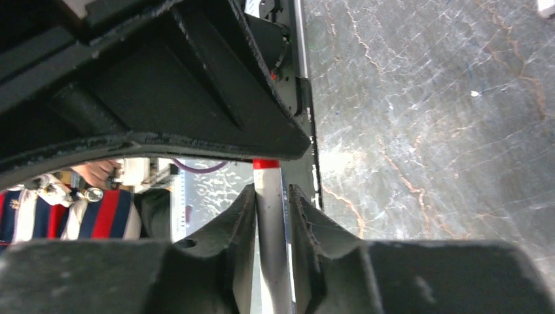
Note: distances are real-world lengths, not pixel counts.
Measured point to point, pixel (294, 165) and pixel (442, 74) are 19 centimetres apart.
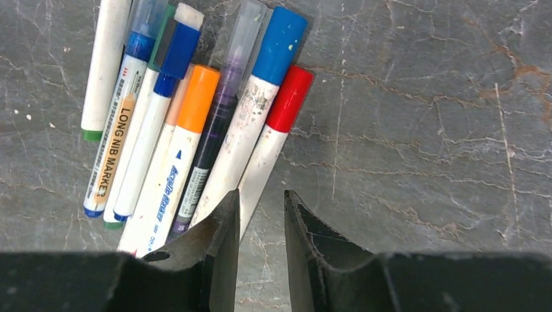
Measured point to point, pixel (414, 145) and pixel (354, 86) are 4 centimetres apart.
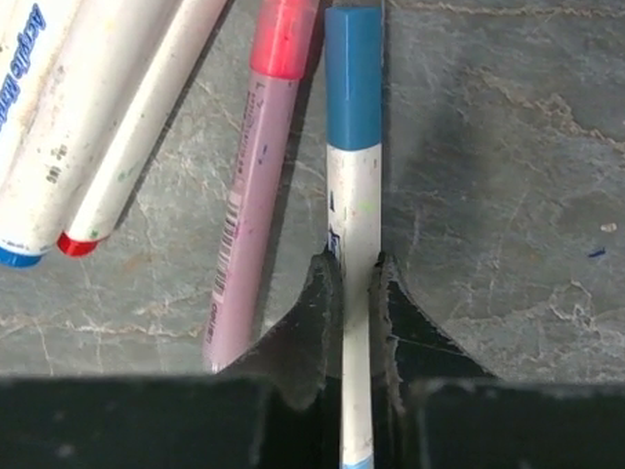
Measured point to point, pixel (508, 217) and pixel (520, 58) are 4 centimetres apart.
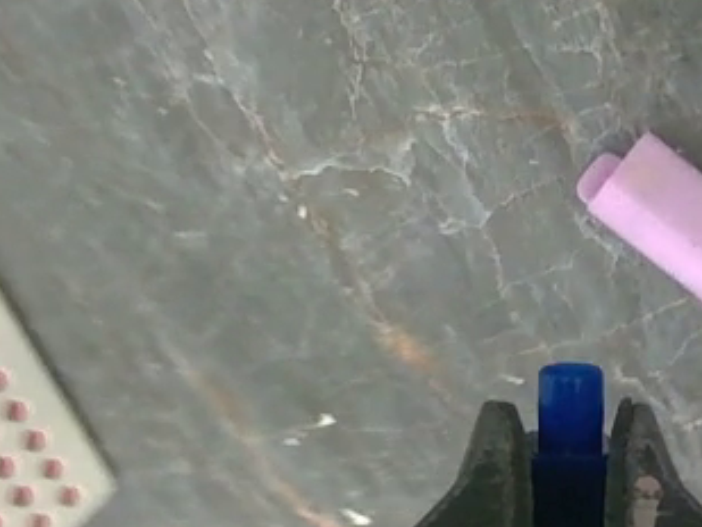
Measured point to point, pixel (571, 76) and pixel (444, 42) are 3 centimetres apart.
